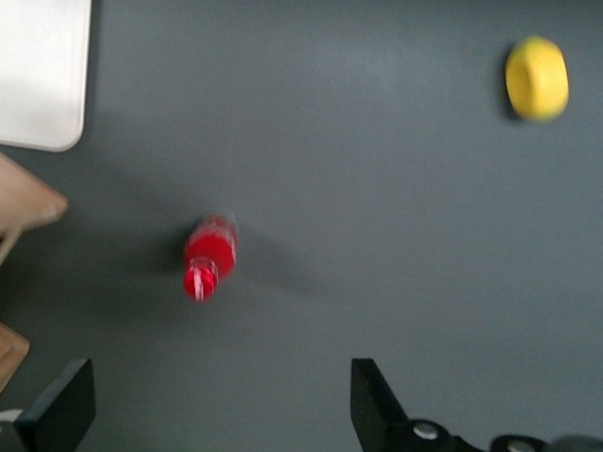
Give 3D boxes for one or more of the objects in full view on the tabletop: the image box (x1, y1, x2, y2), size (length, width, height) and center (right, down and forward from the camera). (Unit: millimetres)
1. red bottle: [184, 214, 237, 302], [50, 44, 189], [-93, 22, 456] mm
2. yellow toy: [505, 36, 569, 120], [92, 48, 46], [263, -168, 531] mm

